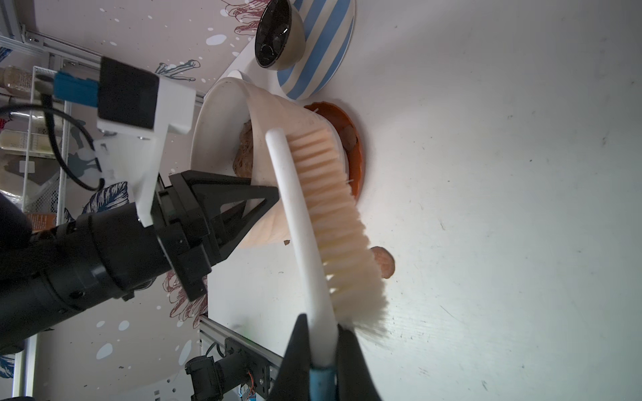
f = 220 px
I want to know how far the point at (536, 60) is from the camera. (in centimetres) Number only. 21.3
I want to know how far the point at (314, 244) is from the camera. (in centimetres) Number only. 8.4
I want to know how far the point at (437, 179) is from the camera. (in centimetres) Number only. 26.9
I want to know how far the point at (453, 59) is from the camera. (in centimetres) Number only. 26.2
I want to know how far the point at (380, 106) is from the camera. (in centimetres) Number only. 32.4
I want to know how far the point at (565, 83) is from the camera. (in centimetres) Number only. 19.9
